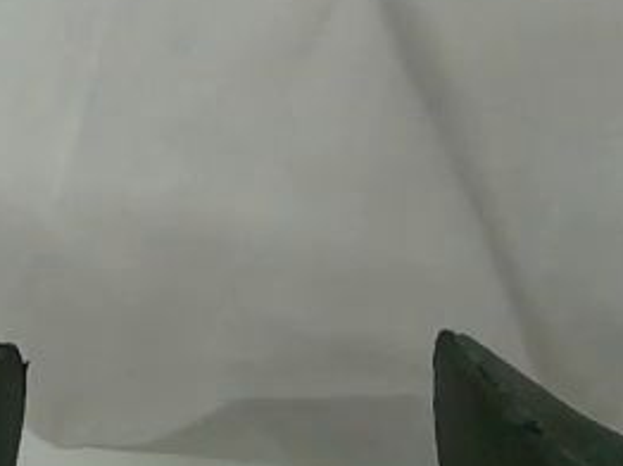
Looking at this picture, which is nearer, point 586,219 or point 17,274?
point 586,219

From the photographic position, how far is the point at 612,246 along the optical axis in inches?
7.50

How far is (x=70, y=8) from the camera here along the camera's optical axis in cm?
23.0

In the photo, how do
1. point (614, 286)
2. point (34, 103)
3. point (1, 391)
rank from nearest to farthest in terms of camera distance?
1. point (1, 391)
2. point (614, 286)
3. point (34, 103)

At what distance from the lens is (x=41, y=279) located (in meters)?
0.242

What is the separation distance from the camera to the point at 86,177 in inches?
9.16

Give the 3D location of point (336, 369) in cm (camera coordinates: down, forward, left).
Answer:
(3.1, 21.4, -0.5)

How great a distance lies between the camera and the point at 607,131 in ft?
0.619

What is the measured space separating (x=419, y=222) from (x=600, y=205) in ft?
0.121

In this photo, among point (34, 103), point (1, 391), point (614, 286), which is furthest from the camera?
point (34, 103)

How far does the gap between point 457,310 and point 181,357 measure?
0.069 metres

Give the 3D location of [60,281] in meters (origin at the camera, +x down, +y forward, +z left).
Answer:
(0.013, 0.239, 0.065)

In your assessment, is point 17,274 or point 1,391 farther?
point 17,274

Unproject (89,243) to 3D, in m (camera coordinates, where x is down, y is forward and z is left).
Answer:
(0.003, 0.235, 0.056)

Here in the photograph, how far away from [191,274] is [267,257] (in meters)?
0.021

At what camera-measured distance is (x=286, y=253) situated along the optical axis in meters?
0.215

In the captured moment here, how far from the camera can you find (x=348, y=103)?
20.6cm

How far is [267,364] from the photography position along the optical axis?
221 millimetres

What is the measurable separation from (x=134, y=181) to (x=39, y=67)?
1.57 inches

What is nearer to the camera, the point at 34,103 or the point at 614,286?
the point at 614,286

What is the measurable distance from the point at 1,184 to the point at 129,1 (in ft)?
0.198

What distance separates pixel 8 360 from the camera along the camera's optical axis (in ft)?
0.454

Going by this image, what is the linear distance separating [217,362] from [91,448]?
0.047 metres
